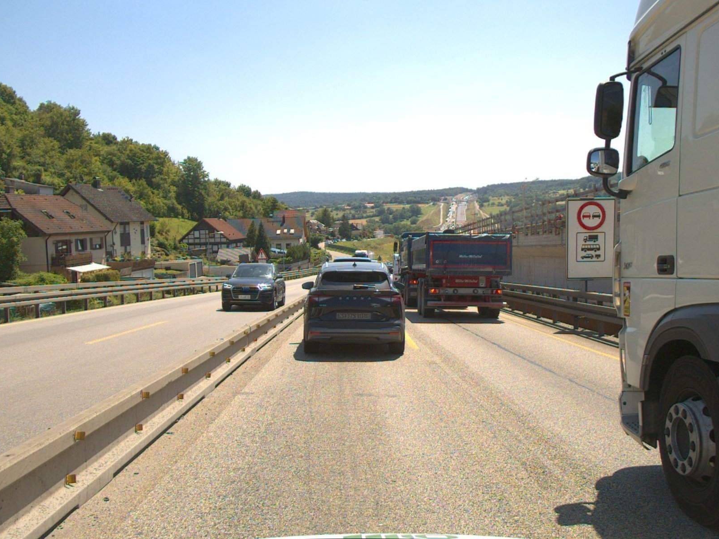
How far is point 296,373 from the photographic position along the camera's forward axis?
10.6m

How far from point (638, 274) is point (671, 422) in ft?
3.45

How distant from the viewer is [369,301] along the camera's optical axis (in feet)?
39.5

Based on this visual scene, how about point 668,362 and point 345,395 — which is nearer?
point 668,362

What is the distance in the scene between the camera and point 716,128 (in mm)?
4224

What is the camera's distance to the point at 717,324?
4.07 meters

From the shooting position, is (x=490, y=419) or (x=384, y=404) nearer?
(x=490, y=419)

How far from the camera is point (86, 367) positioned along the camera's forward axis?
11215 mm

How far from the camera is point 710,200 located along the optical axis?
14.0 ft

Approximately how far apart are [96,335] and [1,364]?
5.01 meters

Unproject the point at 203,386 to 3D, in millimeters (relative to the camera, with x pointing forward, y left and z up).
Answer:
(8518, 1824, -1311)

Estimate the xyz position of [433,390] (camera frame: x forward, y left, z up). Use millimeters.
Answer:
(9055, -925, -1442)

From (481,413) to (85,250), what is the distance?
7636 cm

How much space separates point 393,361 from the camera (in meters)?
11.8

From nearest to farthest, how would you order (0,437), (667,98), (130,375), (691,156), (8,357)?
(691,156)
(667,98)
(0,437)
(130,375)
(8,357)

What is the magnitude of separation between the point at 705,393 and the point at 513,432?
2621mm

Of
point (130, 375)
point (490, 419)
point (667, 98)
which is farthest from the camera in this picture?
point (130, 375)

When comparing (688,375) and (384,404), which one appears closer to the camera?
(688,375)

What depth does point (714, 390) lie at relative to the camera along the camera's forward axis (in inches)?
168

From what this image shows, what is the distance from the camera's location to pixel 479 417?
743 centimetres

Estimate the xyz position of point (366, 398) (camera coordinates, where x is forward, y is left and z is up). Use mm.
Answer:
(8554, -79, -1447)

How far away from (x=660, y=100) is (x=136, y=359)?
9.53 metres

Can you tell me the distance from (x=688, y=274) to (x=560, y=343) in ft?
34.9
